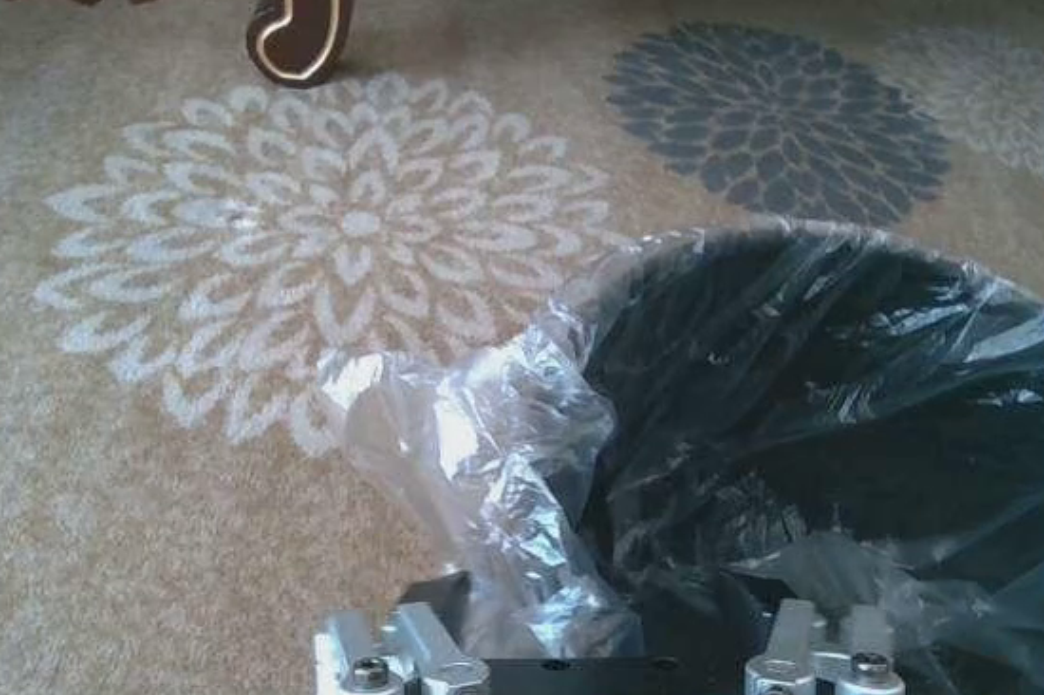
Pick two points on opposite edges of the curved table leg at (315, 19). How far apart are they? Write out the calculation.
True size ≈ 7.9 cm
Opposite edges: (258, 7), (347, 27)
Size in pixels = √((347 - 258)² + (27 - 7)²) = 91 px
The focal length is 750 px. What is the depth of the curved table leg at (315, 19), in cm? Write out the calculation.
Depth = focal length × true size / size in pixels = 750 × 7.9 / 91 = 65.1 cm
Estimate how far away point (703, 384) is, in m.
0.286
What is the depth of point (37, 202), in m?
0.564
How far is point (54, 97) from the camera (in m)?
0.638
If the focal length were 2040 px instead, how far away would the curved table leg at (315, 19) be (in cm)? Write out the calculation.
Depth = focal length × true size / size in pixels = 2040 × 7.9 / 91 = 177.1 cm
